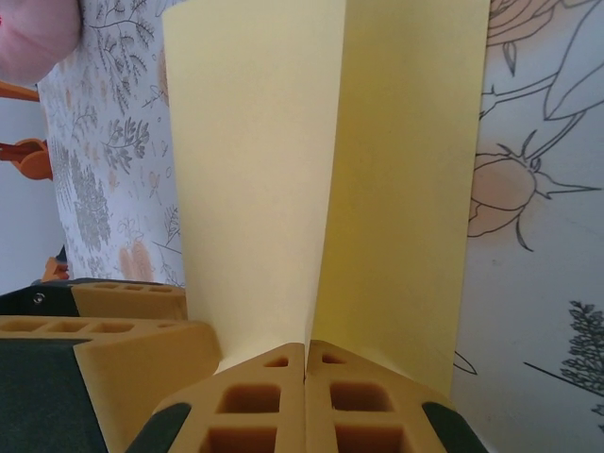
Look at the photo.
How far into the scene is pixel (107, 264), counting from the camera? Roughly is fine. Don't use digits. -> Thirteen inches.
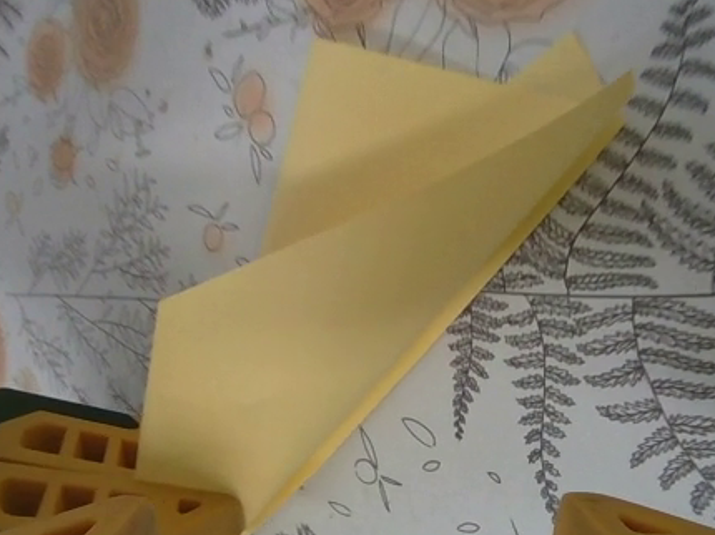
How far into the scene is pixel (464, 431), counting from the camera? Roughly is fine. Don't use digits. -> Six inches.
